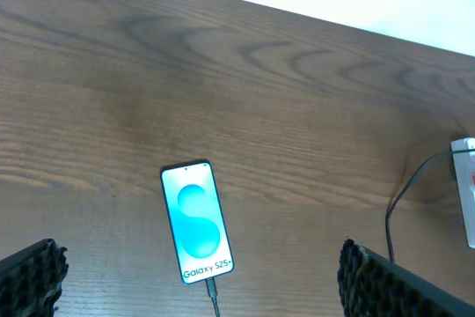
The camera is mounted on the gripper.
<question>In this picture, how far from the camera is the phone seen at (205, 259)?</question>
<answer>It's roughly 15.3 inches from the lens.</answer>
